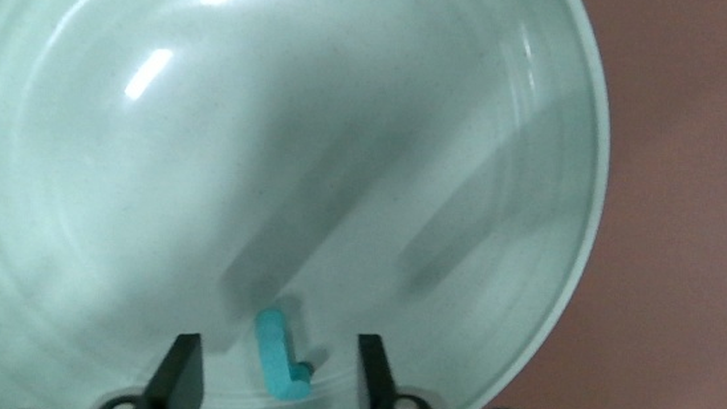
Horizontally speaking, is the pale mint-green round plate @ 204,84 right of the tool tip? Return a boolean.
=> False
